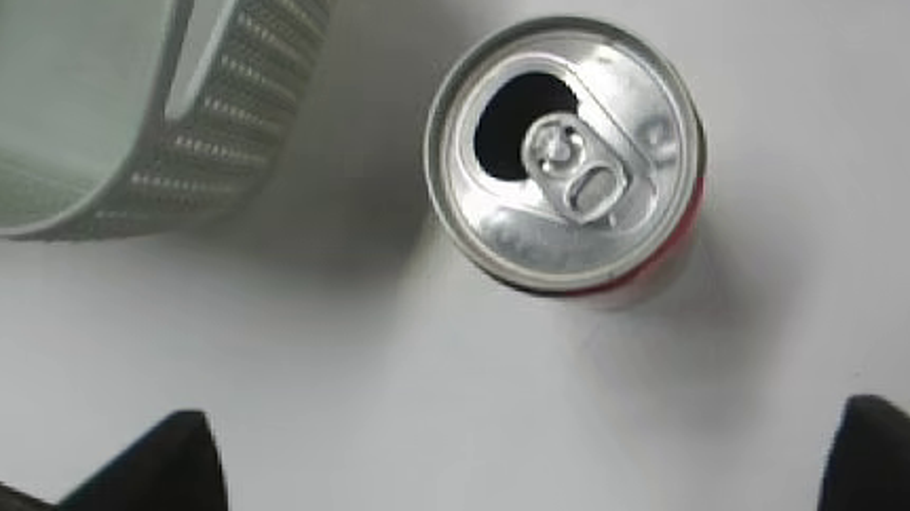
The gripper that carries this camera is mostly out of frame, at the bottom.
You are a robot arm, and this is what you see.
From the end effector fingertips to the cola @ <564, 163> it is 0.081 metres.
